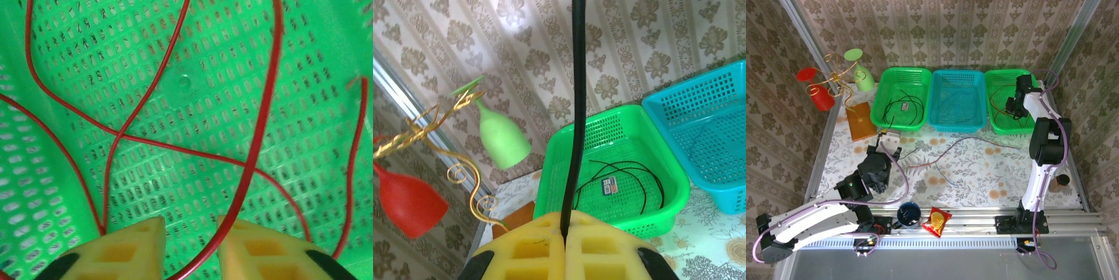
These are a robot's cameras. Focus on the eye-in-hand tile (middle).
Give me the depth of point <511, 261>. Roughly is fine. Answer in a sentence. The image puts point <511, 261> at a depth of 6 cm.
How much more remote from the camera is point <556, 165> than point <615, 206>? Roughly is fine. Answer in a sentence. The additional distance from the camera to point <556, 165>, beyond point <615, 206>, is 10 cm.
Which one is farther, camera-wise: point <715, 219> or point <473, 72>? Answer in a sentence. Between point <715, 219> and point <473, 72>, the one lying at greater depth is point <473, 72>.
